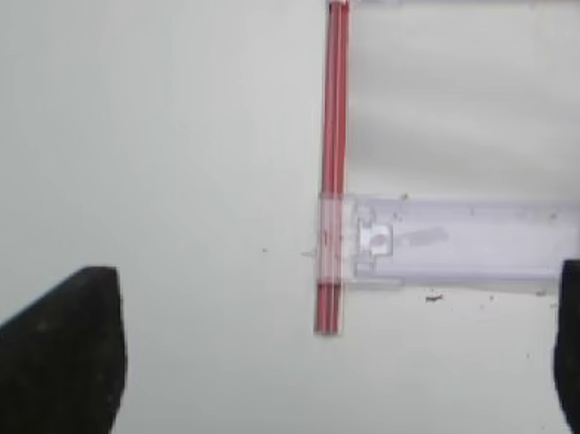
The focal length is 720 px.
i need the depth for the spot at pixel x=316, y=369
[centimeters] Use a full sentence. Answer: The spot at pixel x=316, y=369 is at a depth of 30.8 centimetres.
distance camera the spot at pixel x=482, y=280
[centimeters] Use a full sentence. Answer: The spot at pixel x=482, y=280 has a depth from the camera of 30.8 centimetres.
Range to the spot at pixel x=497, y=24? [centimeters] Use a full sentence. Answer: In camera coordinates, the spot at pixel x=497, y=24 has a depth of 33.5 centimetres.
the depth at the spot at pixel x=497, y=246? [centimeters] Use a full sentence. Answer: From the lens, the spot at pixel x=497, y=246 is about 31.0 centimetres away.
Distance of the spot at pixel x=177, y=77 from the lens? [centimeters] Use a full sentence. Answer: In camera coordinates, the spot at pixel x=177, y=77 has a depth of 34.9 centimetres.
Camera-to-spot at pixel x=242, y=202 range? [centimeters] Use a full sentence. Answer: From the lens, the spot at pixel x=242, y=202 is about 33.0 centimetres away.
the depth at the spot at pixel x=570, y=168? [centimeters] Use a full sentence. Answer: The estimated depth of the spot at pixel x=570, y=168 from the camera is 31.4 centimetres.
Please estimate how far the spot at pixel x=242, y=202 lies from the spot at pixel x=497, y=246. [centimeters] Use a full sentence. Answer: The real-world distance between the spot at pixel x=242, y=202 and the spot at pixel x=497, y=246 is approximately 11.4 centimetres.
